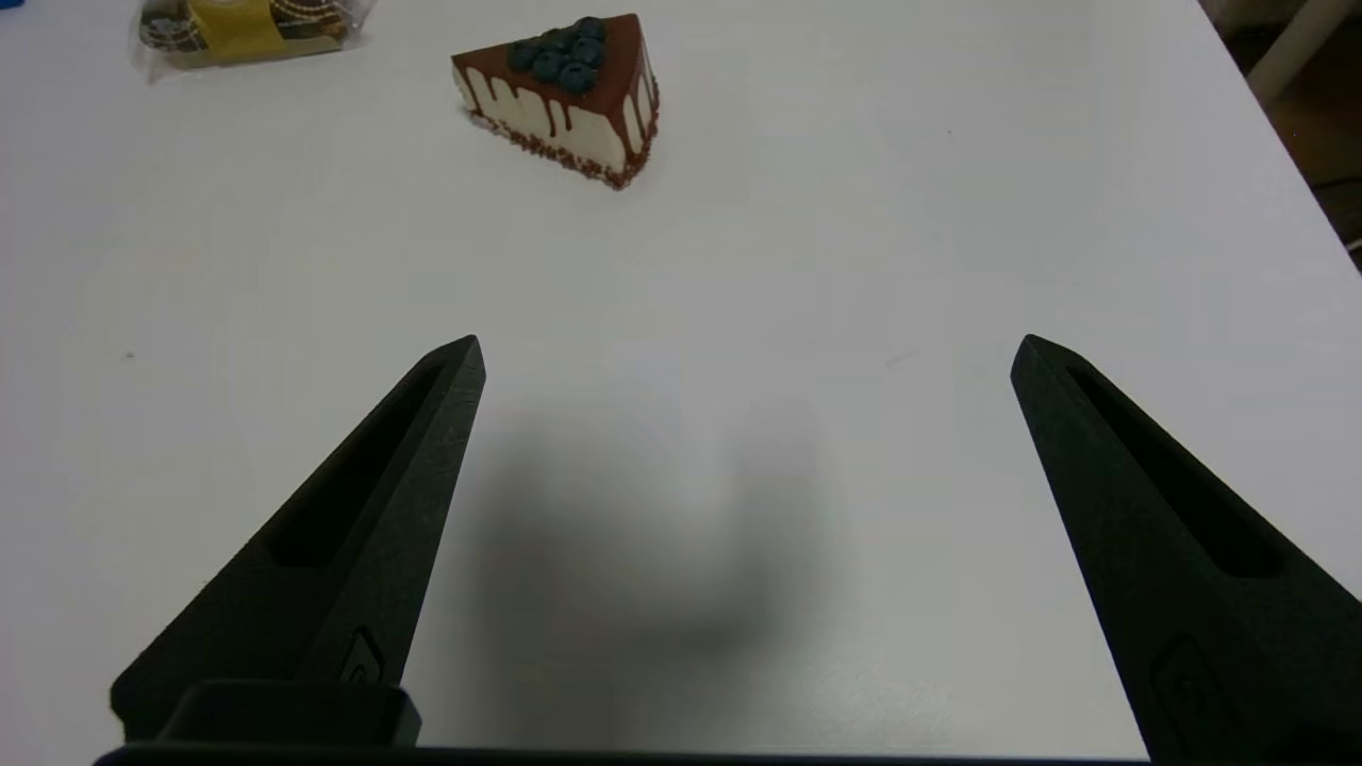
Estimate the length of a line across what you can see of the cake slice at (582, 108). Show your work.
Real span ≈ 8.6 cm
Edges: (495, 134), (657, 87)
Span in pixels = sqrt((657 - 495)^2 + (134 - 87)^2) = 169 px
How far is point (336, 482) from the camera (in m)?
0.091
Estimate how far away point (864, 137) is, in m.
0.341
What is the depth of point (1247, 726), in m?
0.069
